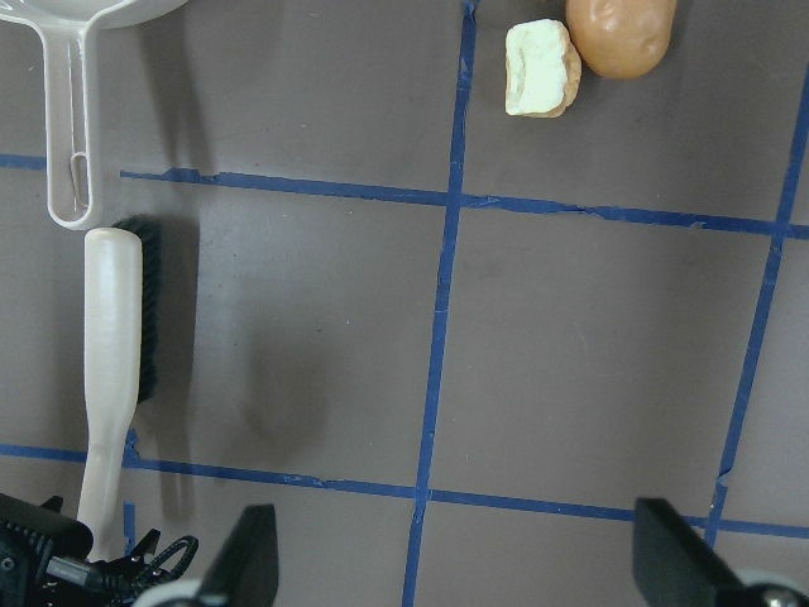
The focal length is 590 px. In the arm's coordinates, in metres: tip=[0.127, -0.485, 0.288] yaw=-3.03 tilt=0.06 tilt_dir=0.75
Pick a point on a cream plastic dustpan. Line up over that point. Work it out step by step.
Cream plastic dustpan: pixel (66, 24)
Going straight down, the gripper lands at: (442, 322)
Error right in the picture ≈ -0.234 m
Error up in the picture ≈ 0.204 m
Picture right, in the arm's axes = (cos(yaw), sin(yaw)) = (cos(-3.03), sin(-3.03)) = (-0.994, -0.111)
Picture up, in the arm's axes = (-sin(yaw), cos(yaw)) = (0.111, -0.994)
Move = error right × picture right + error up × picture up = -0.234 × (-0.994, -0.111) + 0.204 × (0.111, -0.994) = (0.255, -0.177) m
Target = tip + move = (0.127, -0.485) + (0.255, -0.177) = (0.382, -0.662) m
Length of the move = √(0.255² + (-0.177)²) = 0.310 m
Lined up already (within 0.02 m)? 0.310 ≥ 0.02, so no
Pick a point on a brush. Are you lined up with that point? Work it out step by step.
Brush: pixel (121, 253)
Going straight down, the gripper lands at: (442, 322)
Error right in the picture ≈ -0.215 m
Error up in the picture ≈ 0.059 m
Picture right, in the arm's axes = (cos(yaw), sin(yaw)) = (cos(-3.03), sin(-3.03)) = (-0.994, -0.111)
Picture up, in the arm's axes = (-sin(yaw), cos(yaw)) = (0.111, -0.994)
Move = error right × picture right + error up × picture up = -0.215 × (-0.994, -0.111) + 0.059 × (0.111, -0.994) = (0.220, -0.035) m
Target = tip + move = (0.127, -0.485) + (0.220, -0.035) = (0.347, -0.520) m
Length of the move = √(0.220² + (-0.035)²) = 0.223 m
Lined up (within 0.02 m)? 0.223 ≥ 0.02, so no
